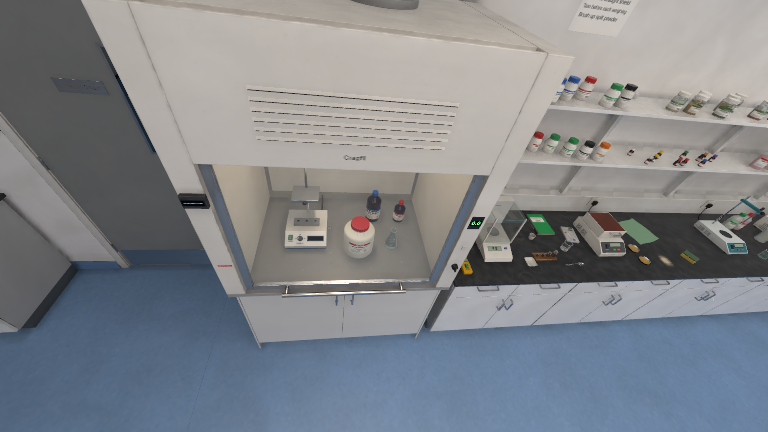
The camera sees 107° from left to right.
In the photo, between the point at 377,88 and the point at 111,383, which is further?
the point at 111,383

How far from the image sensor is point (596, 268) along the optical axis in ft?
6.53

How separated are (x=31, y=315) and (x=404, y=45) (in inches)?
118.68

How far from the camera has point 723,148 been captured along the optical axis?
2.21 meters

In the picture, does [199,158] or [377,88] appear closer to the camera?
[377,88]

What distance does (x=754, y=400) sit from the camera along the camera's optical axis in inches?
90.80

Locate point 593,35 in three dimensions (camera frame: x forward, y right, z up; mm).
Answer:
(1516, 1117, 962)

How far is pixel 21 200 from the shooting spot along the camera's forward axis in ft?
6.03

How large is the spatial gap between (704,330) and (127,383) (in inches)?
189.56

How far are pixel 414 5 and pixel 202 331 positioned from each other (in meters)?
2.45

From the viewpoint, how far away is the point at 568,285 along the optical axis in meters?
1.96

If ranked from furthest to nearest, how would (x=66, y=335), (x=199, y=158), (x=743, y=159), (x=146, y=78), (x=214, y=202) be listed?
(x=743, y=159) > (x=66, y=335) > (x=214, y=202) > (x=199, y=158) > (x=146, y=78)

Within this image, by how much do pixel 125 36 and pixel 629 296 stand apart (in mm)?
3130

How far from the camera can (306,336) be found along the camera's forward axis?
2.04 m

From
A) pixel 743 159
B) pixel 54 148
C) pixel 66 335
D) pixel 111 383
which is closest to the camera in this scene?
pixel 54 148

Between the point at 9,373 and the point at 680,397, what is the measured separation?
4.76 meters

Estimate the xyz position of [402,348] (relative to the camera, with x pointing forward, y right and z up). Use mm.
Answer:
(2234, 145, -1041)

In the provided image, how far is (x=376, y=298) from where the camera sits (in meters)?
1.77

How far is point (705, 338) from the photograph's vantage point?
8.731 feet

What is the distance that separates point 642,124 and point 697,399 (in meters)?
2.22

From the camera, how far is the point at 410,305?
74.22 inches

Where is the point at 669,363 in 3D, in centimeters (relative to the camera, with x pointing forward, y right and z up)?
(243.7, 244.6, -126.4)

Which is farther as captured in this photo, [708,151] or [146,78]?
[708,151]
